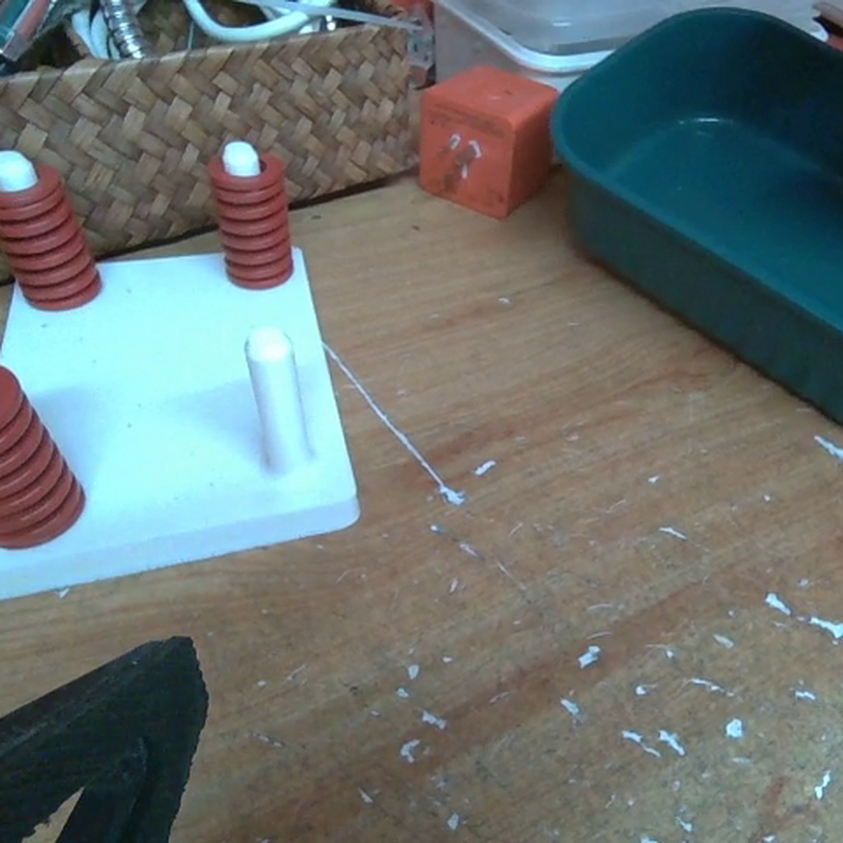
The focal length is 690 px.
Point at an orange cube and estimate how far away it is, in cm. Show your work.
Location: (483, 132)
Opposite edges: (480, 212), (492, 67)
Apparent size = sqrt((492 - 480)^2 + (212 - 67)^2) = 145 px
Physical size: about 8.5 cm
Depth = focal length * physical size / apparent size = 690 * 8.5 / 145 = 40.4 cm
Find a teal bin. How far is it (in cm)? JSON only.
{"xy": [752, 185], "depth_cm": 39.8}
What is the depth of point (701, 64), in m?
0.399
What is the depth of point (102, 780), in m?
0.081
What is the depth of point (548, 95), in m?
0.386
